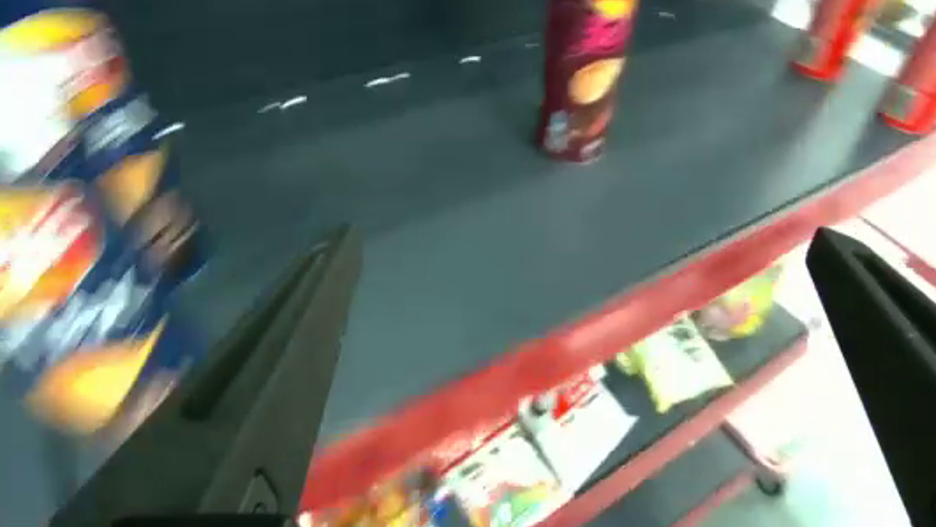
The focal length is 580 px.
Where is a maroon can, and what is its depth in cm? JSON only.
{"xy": [587, 50], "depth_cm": 45.4}
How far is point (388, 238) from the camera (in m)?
0.443
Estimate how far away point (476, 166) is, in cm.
51.5
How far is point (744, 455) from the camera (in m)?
1.259
